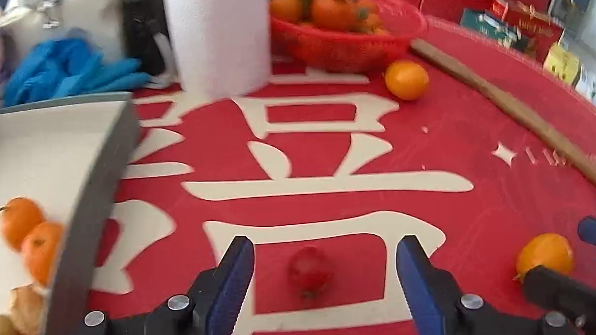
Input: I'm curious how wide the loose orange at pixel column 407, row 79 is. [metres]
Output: 0.037 m
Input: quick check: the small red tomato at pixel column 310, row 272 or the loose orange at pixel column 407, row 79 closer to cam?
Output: The small red tomato
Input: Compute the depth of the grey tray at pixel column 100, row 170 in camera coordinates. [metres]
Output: 0.137 m
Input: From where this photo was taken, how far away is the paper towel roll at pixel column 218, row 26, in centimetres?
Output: 18.7 cm
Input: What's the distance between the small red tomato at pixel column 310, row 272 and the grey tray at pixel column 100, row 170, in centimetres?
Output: 12.7 cm
